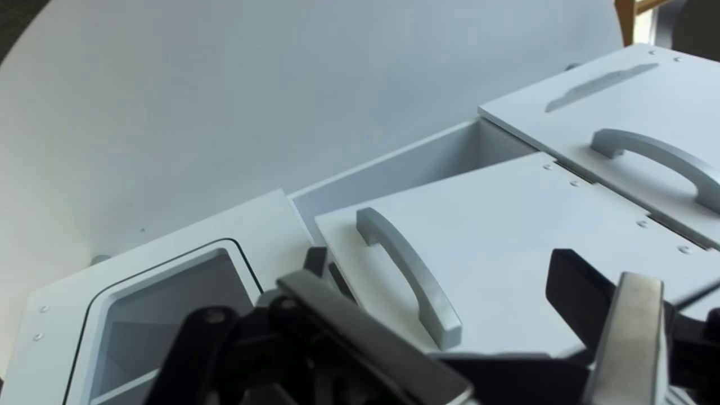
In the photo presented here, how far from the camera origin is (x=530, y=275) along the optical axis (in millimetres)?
293

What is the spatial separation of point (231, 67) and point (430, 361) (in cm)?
40.0

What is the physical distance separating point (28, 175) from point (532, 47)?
0.596 metres

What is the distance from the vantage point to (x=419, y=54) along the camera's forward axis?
0.489 metres

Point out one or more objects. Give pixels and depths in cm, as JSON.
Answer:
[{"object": "windowed oven door", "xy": [94, 337], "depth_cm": 33.4}, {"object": "grey bow handle", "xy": [414, 270], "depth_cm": 25.3}]

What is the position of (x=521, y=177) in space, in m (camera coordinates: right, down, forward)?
(0.146, -0.025, 0.380)

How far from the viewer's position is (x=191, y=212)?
480mm

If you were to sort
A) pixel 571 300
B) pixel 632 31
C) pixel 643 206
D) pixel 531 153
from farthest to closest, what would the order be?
pixel 632 31 → pixel 531 153 → pixel 643 206 → pixel 571 300

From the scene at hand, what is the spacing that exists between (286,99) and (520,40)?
31.6cm

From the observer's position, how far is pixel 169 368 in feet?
0.273

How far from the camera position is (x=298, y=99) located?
0.460 metres

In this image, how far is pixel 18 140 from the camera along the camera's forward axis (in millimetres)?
373

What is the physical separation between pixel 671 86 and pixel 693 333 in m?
0.446

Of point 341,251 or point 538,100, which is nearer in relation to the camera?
point 341,251

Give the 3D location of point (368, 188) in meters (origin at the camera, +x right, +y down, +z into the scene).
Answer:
(0.007, -0.019, 0.480)

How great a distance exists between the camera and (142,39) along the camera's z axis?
0.372 metres

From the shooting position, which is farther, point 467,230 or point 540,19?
point 540,19

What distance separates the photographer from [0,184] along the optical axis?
385 mm
